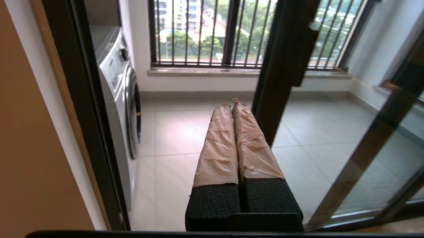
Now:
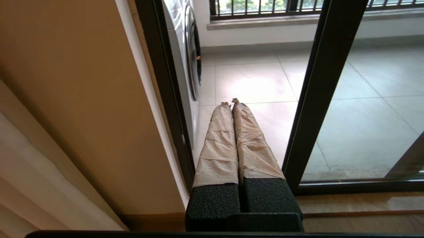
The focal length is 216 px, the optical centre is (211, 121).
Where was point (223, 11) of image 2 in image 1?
[164, 60]
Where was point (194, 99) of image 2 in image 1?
[132, 157]
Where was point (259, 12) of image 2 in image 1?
[198, 63]
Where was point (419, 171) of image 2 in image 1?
[331, 216]
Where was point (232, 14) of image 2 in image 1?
[173, 63]
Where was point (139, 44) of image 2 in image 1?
[76, 143]
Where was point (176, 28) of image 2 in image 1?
[116, 98]
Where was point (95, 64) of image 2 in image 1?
[18, 174]
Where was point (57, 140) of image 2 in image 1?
out of view
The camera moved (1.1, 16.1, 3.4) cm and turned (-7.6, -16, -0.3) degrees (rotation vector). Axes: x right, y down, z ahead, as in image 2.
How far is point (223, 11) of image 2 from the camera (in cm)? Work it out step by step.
Same point in image 1: (164, 60)
Lens distortion: small
Without the rotation = (164, 60) rotated by (7.6, 16, 0.3) degrees = (225, 29)
Parallax in y = 29 - 11 = 18 px
Pixels from centre = 29 - 121 = -92 px
Depth = (focal length * move down - pixels from centre * move ahead) / parallax = (216 * 16.1 - (-92) * 3.4) / 18 = (3477.6 - (-312.8)) / 18 = 3790.4 / 18 = 210.6 cm
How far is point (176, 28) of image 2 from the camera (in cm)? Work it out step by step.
Same point in image 1: (116, 98)
Lens distortion: small
Without the rotation = (116, 98) rotated by (7.6, 16, 0.3) degrees = (181, 71)
Parallax in y = 71 - 28 = 43 px
Pixels from centre = 71 - 121 = -50 px
Depth = (focal length * move down - pixels from centre * move ahead) / parallax = (216 * 16.1 - (-50) * 3.4) / 43 = (3477.6 - (-170)) / 43 = 3647.6 / 43 = 84.8 cm
